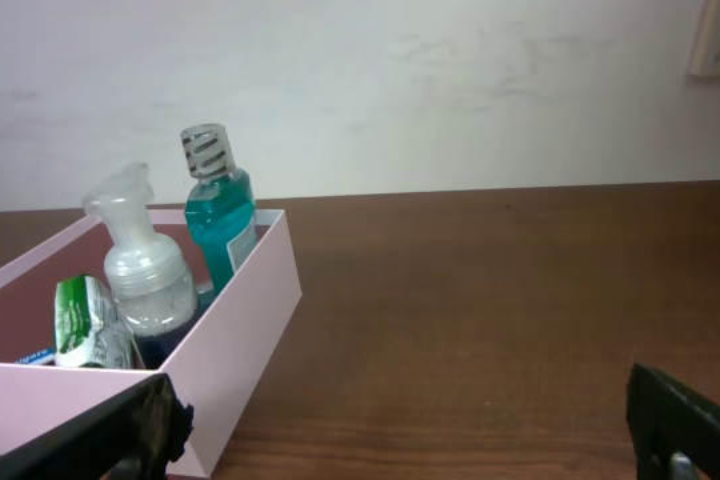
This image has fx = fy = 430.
Q: Measure the sideways offset of the bottle at column 220, row 202 from the jaws. (Unit: centimetres)
A: Roughly 12.0 cm to the left.
Q: State whether the container at column 22, row 399 appears left or right of the gripper.
A: My answer: left.
Q: What forward advance puts the fingertips level with the bottle at column 220, row 202? (Unit: centimetres)
A: 22.2 cm along the approach axis.
Q: Depth reading at the container at column 22, row 399? (Unit: centimetres)
A: The camera is 23.9 cm from the container at column 22, row 399.
